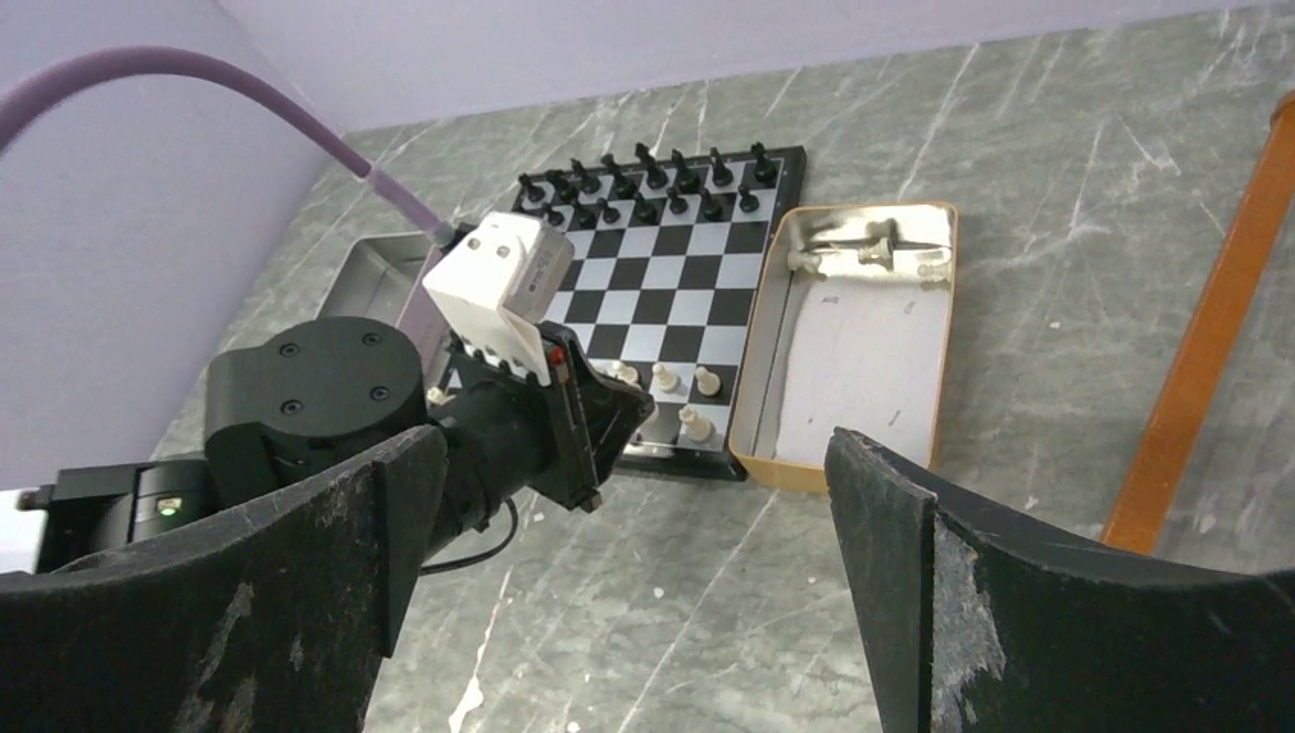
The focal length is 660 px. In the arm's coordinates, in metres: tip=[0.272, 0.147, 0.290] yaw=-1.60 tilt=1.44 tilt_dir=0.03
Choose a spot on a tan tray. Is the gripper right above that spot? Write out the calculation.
Tan tray: at (848, 339)
Going straight down, the gripper lands at: (835, 645)
Gap right in the picture ≈ 0.035 m
Gap up in the picture ≈ 0.194 m
Picture right, in the arm's axes = (cos(yaw), sin(yaw)) = (cos(-1.60), sin(-1.60)) = (-0.029, -1.000)
Picture up, in the arm's axes = (-sin(yaw), cos(yaw)) = (1.000, -0.029)
Move = gap right × picture right + gap up × picture up = 0.035 × (-0.029, -1.000) + 0.194 × (1.000, -0.029) = (0.193, -0.041) m
Target = tip + move = (0.272, 0.147) + (0.193, -0.041) = (0.465, 0.106) m
Length of the move = √(0.193² + (-0.041)²) = 0.197 m
Lined up (within 0.02 m)? 0.197 ≥ 0.02, so no
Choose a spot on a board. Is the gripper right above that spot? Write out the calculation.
Board: at (654, 298)
Going straight down, the gripper lands at: (835, 645)
Gap right in the picture ≈ -0.104 m
Gap up in the picture ≈ 0.258 m
Picture right, in the arm's axes = (cos(yaw), sin(yaw)) = (cos(-1.60), sin(-1.60)) = (-0.029, -1.000)
Picture up, in the arm's axes = (-sin(yaw), cos(yaw)) = (1.000, -0.029)
Move = gap right × picture right + gap up × picture up = -0.104 × (-0.029, -1.000) + 0.258 × (1.000, -0.029) = (0.261, 0.097) m
Target = tip + move = (0.272, 0.147) + (0.261, 0.097) = (0.533, 0.244) m
Length of the move = √(0.261² + 0.097²) = 0.278 m
Lined up (within 0.02 m)? 0.278 ≥ 0.02, so no
